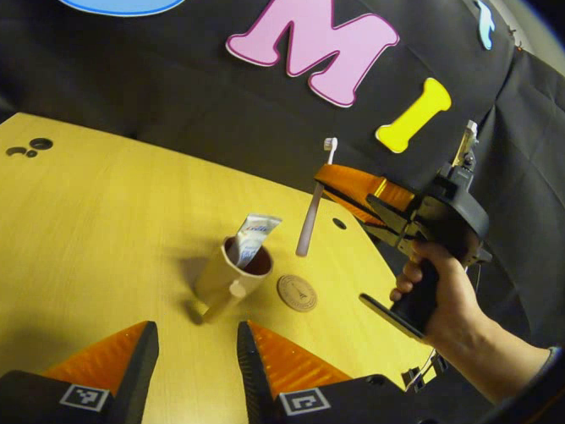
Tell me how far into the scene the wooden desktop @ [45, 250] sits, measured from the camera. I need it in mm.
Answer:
about 244 mm
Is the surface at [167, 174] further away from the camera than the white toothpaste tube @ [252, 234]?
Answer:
yes
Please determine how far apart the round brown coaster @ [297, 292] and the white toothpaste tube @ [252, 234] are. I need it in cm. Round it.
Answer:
about 22 cm
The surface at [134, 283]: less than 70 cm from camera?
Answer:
yes
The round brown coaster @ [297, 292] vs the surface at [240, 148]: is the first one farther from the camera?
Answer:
no
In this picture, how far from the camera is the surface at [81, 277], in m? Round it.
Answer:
about 0.26 m
